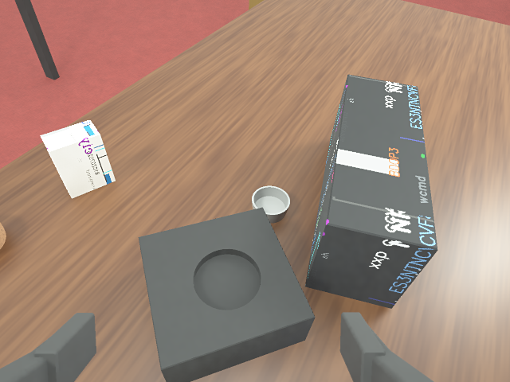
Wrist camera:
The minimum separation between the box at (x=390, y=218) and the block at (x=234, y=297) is 0.015 m.
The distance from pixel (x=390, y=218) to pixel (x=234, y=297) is 0.100 m.
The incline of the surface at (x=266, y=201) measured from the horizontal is 0 degrees.
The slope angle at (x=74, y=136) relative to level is 0 degrees.
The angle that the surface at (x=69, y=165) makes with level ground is 90 degrees.
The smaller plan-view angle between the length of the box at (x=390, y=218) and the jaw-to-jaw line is 76 degrees.
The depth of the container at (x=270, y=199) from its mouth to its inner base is 0.010 m.
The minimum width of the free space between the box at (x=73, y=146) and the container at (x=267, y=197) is 0.119 m.
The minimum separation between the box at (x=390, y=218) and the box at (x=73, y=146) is 0.173 m.
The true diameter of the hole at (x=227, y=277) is 0.040 m.
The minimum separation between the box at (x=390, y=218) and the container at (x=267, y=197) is 0.024 m.
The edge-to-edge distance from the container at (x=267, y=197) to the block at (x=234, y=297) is 0.013 m.
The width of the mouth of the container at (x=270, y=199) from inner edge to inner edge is 0.028 m.
